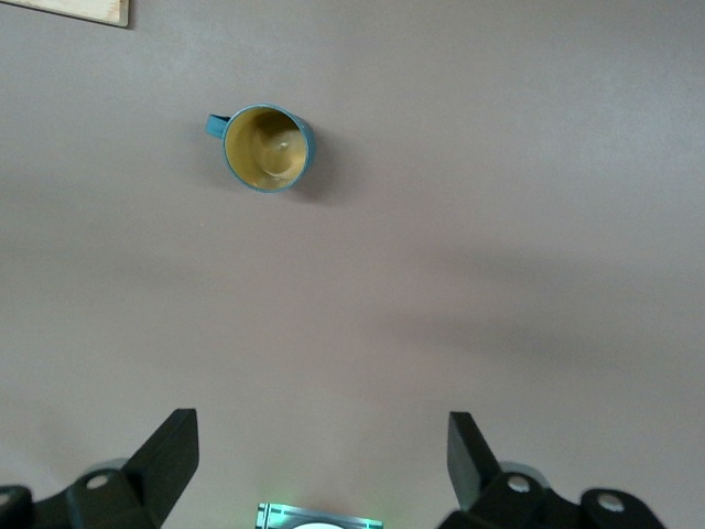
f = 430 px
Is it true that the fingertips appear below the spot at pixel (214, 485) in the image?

no

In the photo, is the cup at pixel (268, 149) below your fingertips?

no

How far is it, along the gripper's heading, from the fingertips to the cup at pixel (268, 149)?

0.350 m

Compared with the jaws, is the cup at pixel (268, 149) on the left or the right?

left

